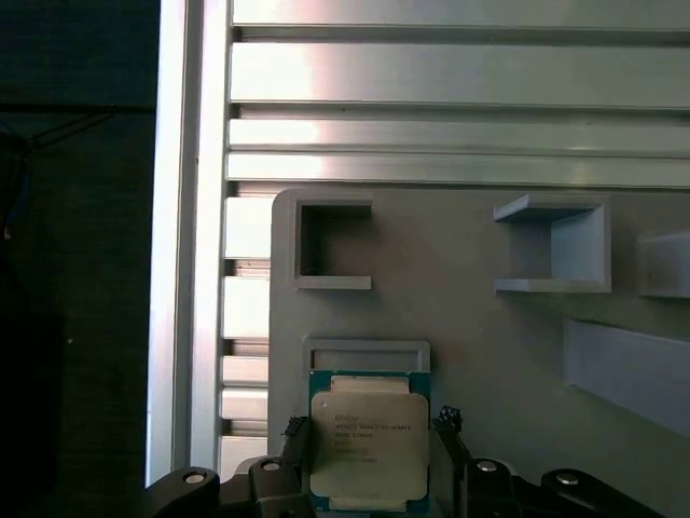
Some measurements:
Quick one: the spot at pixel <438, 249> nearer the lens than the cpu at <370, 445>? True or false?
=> false
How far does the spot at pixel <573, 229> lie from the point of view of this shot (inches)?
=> 7.2 in
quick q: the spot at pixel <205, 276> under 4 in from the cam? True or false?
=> false
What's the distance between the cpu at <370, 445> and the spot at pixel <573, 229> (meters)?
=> 0.124 m
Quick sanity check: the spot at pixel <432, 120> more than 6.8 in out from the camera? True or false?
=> true
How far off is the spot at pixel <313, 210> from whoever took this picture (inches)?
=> 7.3 in
